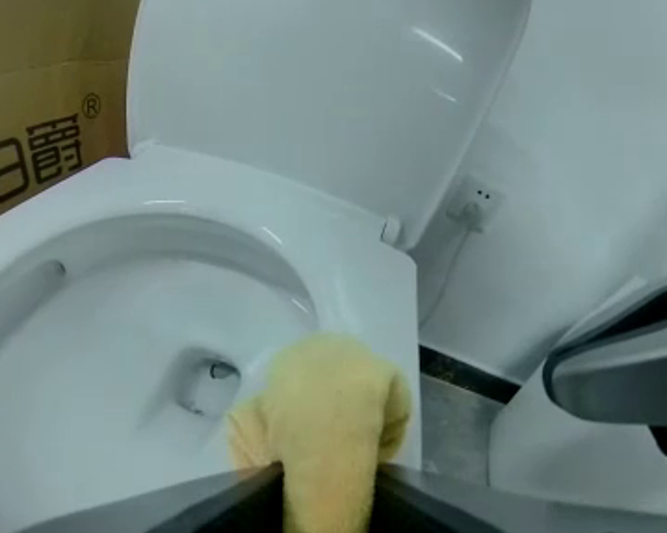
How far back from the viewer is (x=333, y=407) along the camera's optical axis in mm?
86

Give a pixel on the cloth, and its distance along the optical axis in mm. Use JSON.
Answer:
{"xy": [322, 463], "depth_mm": 72}

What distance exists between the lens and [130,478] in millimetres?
192

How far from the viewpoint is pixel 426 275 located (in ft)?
2.069

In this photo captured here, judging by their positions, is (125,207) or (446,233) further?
(446,233)

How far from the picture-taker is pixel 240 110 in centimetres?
26.8

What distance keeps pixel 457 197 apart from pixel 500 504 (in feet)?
1.830

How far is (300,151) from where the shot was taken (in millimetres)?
278

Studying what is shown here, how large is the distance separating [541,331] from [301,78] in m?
0.739

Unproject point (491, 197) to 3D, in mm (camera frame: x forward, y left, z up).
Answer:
(521, -305, 142)

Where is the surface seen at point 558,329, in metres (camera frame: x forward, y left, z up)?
(0.597, -0.570, -0.134)

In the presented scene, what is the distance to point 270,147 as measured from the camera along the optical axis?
281mm

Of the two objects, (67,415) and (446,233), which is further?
(446,233)

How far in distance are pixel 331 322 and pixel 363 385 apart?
93mm

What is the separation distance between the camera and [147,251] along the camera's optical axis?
0.913ft

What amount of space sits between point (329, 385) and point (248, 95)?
0.284 m

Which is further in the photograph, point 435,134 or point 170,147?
point 170,147

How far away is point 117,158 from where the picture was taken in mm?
265
